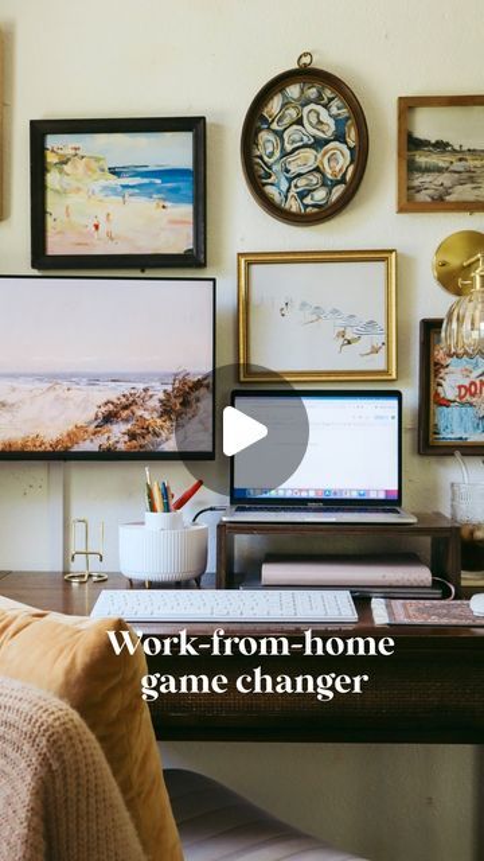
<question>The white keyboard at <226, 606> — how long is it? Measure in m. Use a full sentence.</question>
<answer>From one end to the other, the white keyboard at <226, 606> is roughly 0.41 m.</answer>
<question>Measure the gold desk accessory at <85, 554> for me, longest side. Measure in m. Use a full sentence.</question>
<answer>Taking its longest dimension, the gold desk accessory at <85, 554> measures about 0.11 m.</answer>
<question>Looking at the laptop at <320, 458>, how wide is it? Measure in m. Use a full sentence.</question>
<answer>Side to side, the width of the laptop at <320, 458> is about 0.31 m.</answer>
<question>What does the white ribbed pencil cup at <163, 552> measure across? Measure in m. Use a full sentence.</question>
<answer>The white ribbed pencil cup at <163, 552> is approximately 0.15 m in width.</answer>
